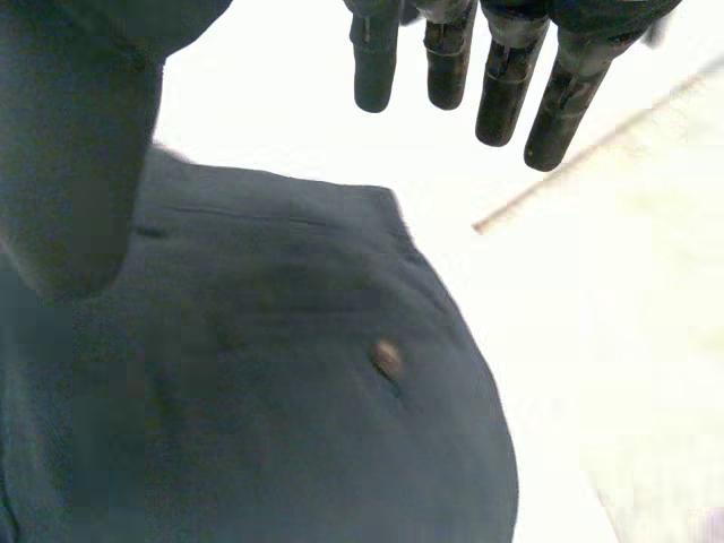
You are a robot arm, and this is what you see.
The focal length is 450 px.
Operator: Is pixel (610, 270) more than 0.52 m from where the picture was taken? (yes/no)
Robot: Yes.
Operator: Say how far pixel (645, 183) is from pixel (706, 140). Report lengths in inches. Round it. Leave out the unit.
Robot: 4
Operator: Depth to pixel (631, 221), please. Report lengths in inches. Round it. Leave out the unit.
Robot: 27
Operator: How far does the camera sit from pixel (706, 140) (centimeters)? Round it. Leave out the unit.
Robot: 67
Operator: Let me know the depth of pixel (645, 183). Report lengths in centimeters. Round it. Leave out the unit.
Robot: 71
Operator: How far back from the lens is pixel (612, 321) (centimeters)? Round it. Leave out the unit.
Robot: 65
